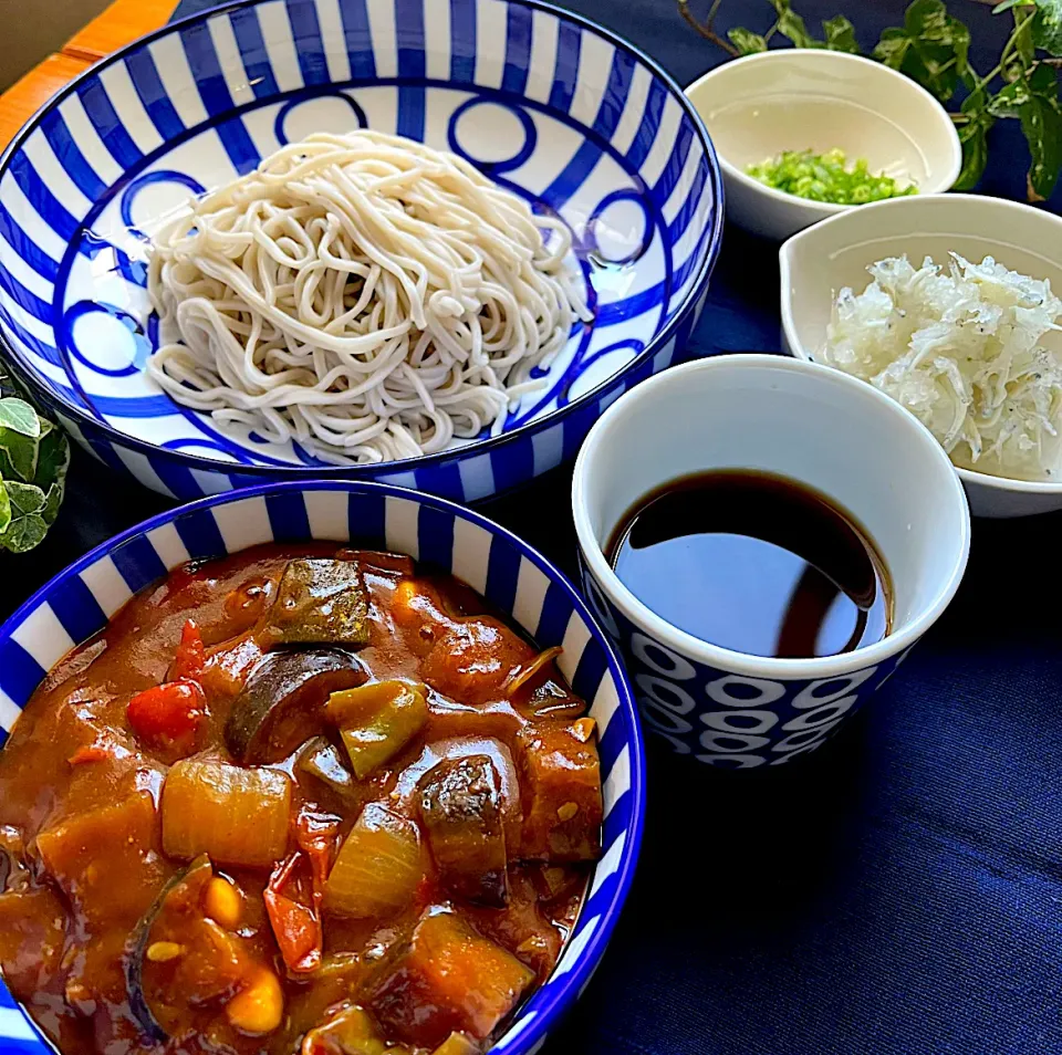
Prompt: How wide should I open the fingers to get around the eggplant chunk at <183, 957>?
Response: My estimate is 2.6cm.

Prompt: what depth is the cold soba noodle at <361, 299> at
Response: Close to 47.5cm.

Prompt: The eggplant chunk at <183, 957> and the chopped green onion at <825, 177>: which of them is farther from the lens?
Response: The more distant is the chopped green onion.

